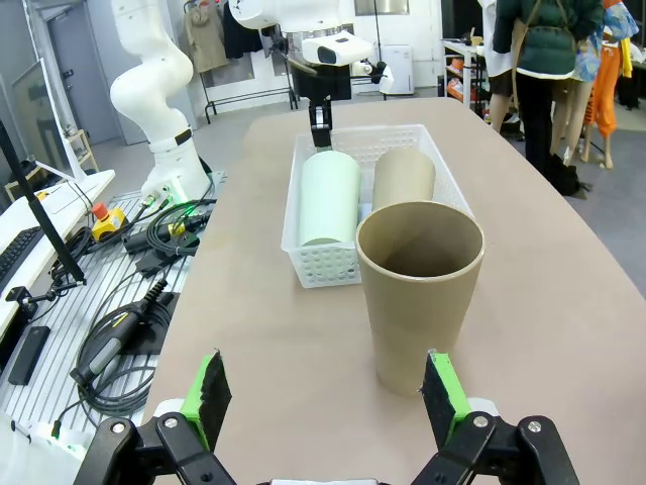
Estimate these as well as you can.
[request] Is the point at <177, 51> less than 40 cm out from the lens? (yes/no)
[reply] no
[request] Check whether the point at <513, 443> lies at a greater depth than the point at <264, 95>. (yes/no)
[reply] no
[request] between the point at <246, 106> and the point at <502, 442> which is further from camera
[reply] point at <246, 106>
[request] how far away is the point at <177, 51> from the point at <246, 106>
I need it in cm. Just the number.
[reply] 333.1
[request] Depth estimate for the point at <7, 274>, please. I need it in cm. Just the number.
[reply] 68.3
[request] Is the point at <275, 267> nearer than 30 cm to the camera or not? (yes/no)
[reply] no
